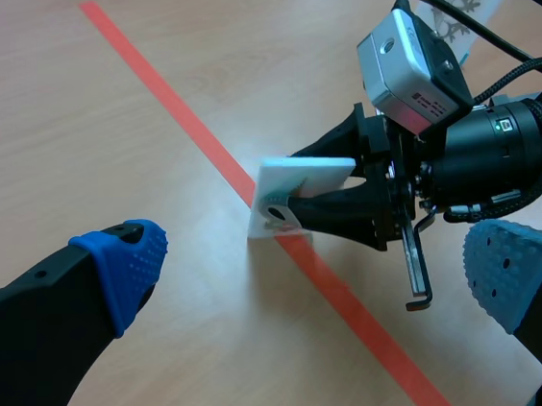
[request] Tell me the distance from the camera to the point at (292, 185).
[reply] ~24.6 cm
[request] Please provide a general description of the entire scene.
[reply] A black robotic arm with a silver camera-like device attached reaches in from the right and holds a pale object with its gripper above a light wooden-looking surface. A red stripe runs diagonally across the surface beneath it. Two black fingers with blue, textured tips are visible at the left and right edges of the photograph.
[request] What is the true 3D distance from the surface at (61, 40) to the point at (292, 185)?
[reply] ~32.0 cm
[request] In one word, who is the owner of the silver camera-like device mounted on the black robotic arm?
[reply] Unknown
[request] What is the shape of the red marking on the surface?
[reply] The red marking is a long, straight, narrow strip.
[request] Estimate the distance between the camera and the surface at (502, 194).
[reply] ~20.2 cm
